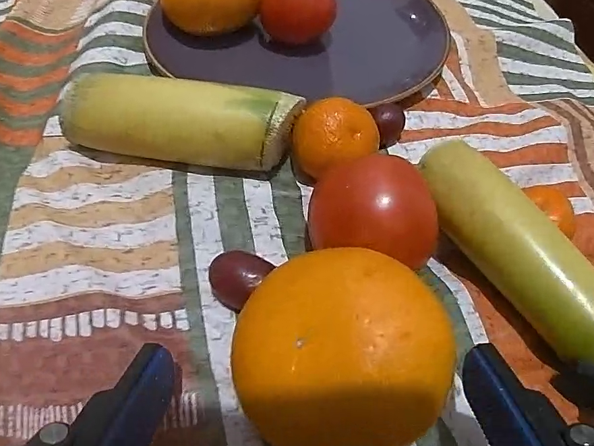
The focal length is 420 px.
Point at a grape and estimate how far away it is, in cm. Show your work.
Location: (242, 278)
Opposite edges: (216, 298), (253, 253)
Apparent size = sqrt((253 - 216)^2 + (298 - 253)^2) = 58 px
Real size: about 2.0 cm
Distance = focal length * real size / apparent size = 420 * 2.0 / 58 = 14.5 cm
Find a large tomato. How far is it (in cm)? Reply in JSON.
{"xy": [373, 210], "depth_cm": 13.3}
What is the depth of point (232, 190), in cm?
17.0
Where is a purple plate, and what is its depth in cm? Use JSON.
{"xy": [387, 52], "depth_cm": 24.1}
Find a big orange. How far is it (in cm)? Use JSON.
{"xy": [343, 355], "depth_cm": 9.4}
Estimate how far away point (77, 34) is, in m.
0.221
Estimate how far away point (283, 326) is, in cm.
10.1
